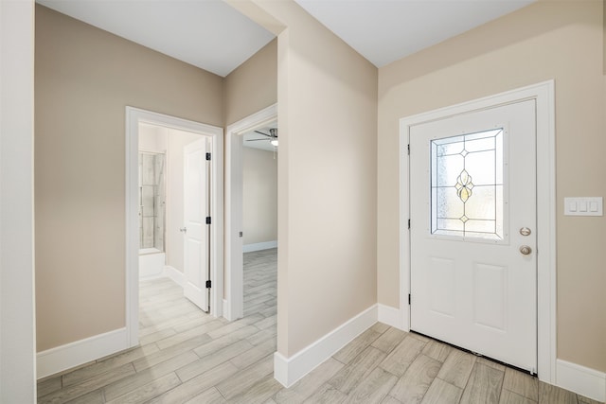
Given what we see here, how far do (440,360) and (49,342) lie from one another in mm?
3031

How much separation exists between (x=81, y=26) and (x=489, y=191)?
11.7 feet

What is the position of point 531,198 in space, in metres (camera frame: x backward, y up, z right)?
(-1.83, 0.03, 1.67)

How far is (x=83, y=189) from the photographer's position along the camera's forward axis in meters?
2.04

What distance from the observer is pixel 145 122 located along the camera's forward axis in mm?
2367

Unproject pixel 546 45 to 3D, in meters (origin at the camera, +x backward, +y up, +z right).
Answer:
(-1.76, 1.10, 1.71)

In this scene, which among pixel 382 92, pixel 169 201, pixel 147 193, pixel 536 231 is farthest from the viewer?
pixel 147 193

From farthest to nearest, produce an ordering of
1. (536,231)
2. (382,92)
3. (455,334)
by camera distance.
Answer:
(382,92) → (455,334) → (536,231)

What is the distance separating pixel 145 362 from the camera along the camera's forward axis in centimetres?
202

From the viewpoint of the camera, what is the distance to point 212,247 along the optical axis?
2.87 meters

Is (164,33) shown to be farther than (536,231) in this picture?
Yes

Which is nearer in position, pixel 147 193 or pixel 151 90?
pixel 151 90

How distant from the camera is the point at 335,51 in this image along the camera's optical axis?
2.17 metres

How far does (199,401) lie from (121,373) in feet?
2.48

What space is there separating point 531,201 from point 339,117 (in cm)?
158

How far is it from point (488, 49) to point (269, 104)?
1.86 meters

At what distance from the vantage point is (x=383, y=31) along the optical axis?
2119 millimetres

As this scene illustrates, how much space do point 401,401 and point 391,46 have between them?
282 centimetres

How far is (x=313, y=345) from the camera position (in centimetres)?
195

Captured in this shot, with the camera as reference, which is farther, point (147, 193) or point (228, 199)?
point (147, 193)

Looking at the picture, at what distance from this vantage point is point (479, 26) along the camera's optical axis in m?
2.04

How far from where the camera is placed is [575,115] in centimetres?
167

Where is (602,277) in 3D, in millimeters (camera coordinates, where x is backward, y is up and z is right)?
(-1585, -480, 1897)
